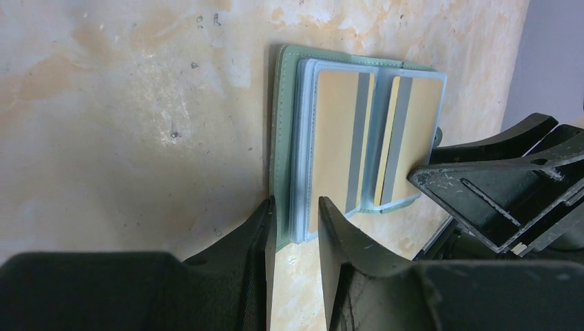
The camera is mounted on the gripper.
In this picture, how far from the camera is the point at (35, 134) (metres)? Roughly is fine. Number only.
0.08
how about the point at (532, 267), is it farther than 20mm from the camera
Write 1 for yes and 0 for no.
1
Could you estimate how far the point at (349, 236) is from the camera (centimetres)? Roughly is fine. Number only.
9
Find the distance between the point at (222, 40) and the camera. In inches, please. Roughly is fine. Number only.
4
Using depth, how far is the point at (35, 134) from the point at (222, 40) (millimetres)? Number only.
67
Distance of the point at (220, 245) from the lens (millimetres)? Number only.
86
